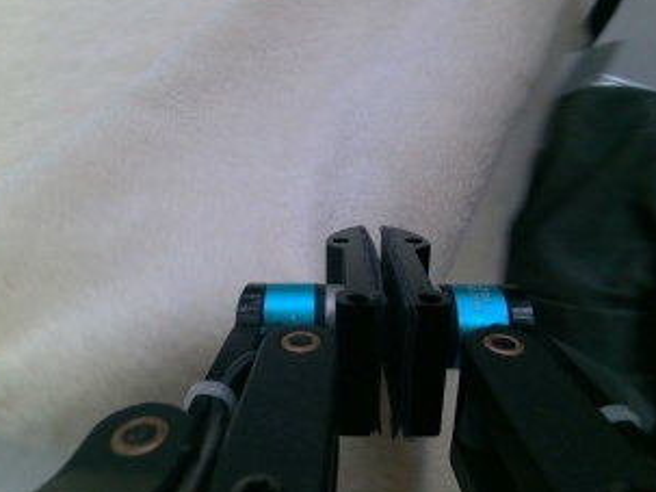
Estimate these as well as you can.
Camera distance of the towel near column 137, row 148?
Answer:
20.6 cm
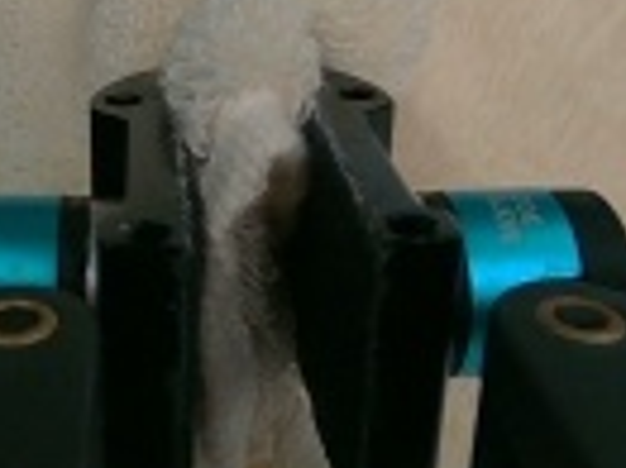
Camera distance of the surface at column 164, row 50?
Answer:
13.8 cm
